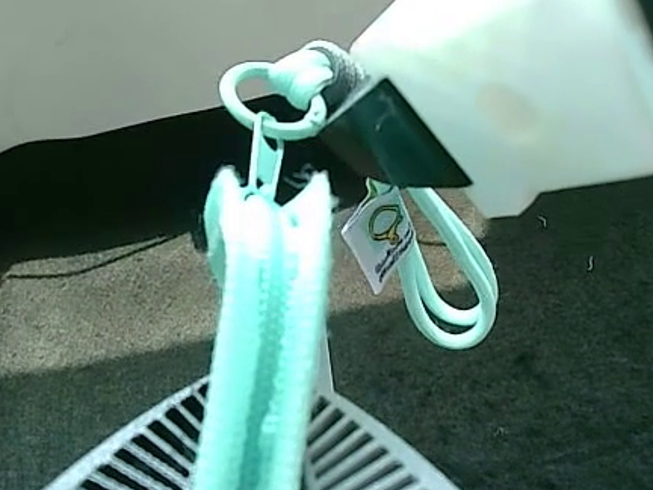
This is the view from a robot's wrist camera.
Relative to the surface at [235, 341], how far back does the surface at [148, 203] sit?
Close to 36.6 cm.
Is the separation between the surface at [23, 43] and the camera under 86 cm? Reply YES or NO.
YES
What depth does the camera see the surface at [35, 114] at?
Depth: 38.5 cm.
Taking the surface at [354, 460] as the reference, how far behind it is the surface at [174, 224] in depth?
36.4 cm farther.
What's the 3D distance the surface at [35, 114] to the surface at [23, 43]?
Estimated: 4.3 cm.
